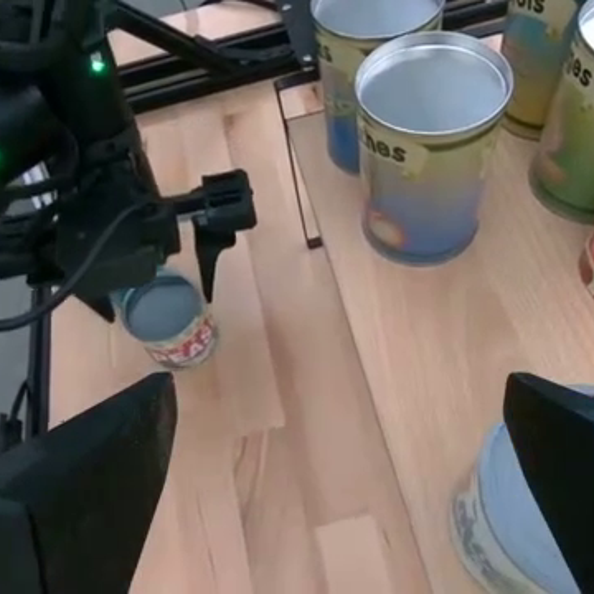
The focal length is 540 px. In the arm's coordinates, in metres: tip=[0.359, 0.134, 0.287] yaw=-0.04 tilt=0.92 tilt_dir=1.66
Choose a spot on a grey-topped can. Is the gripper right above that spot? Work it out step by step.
Grey-topped can: pixel (515, 513)
Spot straight below the gripper: (388, 558)
Gap right in the image ≈ 0.043 m
Gap up in the image ≈ -0.011 m (as if seen from straight overhead; perspective puts the point's pixel above the landing spot)
Image right, in the arm's axes = (cos(yaw), sin(yaw)) = (cos(-0.04), sin(-0.04)) = (0.999, -0.040)
Image up, in the arm's axes = (-sin(yaw), cos(yaw)) = (0.040, 0.999)
Move = gap right × image right + gap up × image up = 0.043 × (0.999, -0.040) + (-0.011) × (0.040, 0.999) = (0.043, -0.013) m
Target = tip + move = (0.359, 0.134) + (0.043, -0.013) = (0.402, 0.121) m
Distance to move = √(0.043² + (-0.013)²) = 0.045 m
Lined up (within 0.02 m)? 0.045 ≥ 0.02, so no
